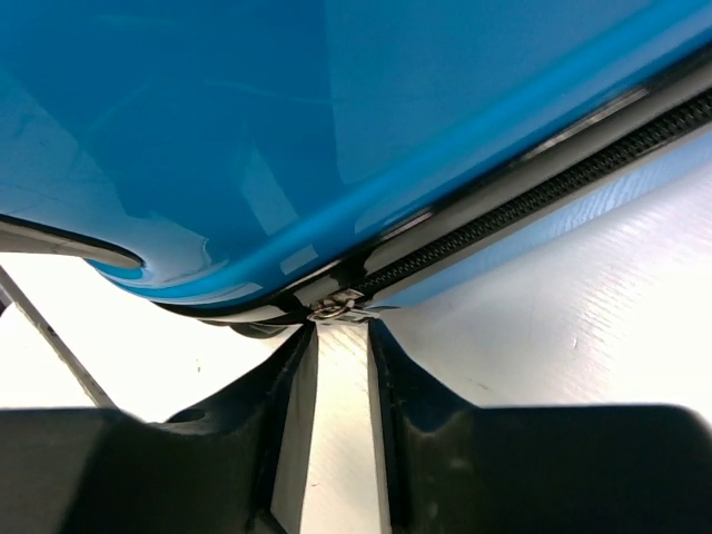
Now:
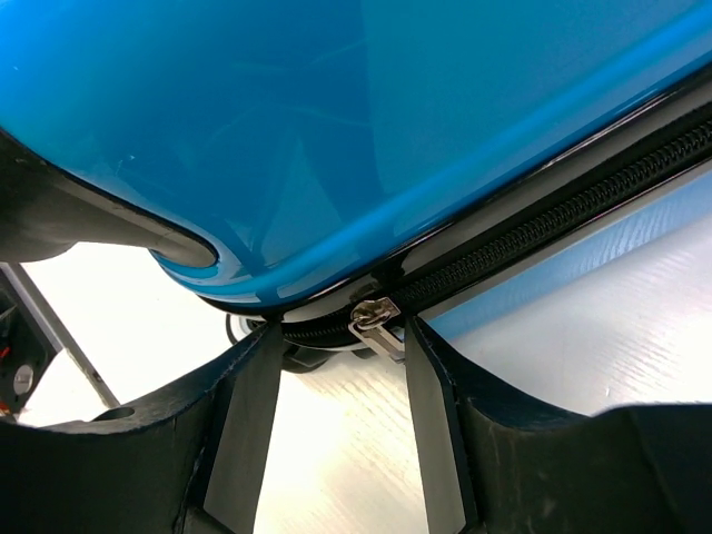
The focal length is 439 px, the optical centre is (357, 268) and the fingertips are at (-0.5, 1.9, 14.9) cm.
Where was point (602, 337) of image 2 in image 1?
[573, 290]
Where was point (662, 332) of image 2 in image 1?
[632, 283]
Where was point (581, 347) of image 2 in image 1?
[552, 300]
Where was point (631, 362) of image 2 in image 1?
[599, 313]
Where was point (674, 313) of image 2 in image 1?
[646, 263]
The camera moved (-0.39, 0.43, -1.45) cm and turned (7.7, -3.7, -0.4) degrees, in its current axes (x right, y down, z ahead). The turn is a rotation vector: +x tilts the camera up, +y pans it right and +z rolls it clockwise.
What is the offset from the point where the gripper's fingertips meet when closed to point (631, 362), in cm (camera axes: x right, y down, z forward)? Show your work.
Match in image 1: (599, 313)
Lens distortion: small
Corrected for the turn = (599, 313) rotated by (-7.7, 3.7, 0.4) degrees = (643, 379)
Parallax in y = 379 − 362 = 17 px
Pixels from centre = 379 − 268 = 111 px
Depth = (focal length × move down − pixels from centre × move ahead) ÷ parallax = (439 × 0.43 − 111 × (-1.45)) ÷ 17 = (188.77 − (-160.95)) ÷ 17 = 349.72 ÷ 17 = 20.6 cm
Right of the camera ≈ 13.1 cm
Down from the camera ≈ 4.5 cm
From the fingertips = (right, down, depth) − fingertips = (13.1, 4.5, 20.6) − (-0.5, 1.9, 14.9) = (13.6, 2.6, 5.7) cm
Between the fingers? no
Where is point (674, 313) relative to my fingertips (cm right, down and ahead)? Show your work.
Match in image 1: (646, 263)
Lens distortion: small, but the shift is too small to rely on once the turn is undone
Depth by eye ≈ 20.7 cm
Right of the camera ≈ 15.2 cm
Down from the camera ≈ 2.1 cm
From the fingertips = (right, down, depth) − fingertips = (15.2, 2.1, 20.7) − (-0.5, 1.9, 14.9) = (15.7, 0.2, 5.8) cm
Between the fingers? no
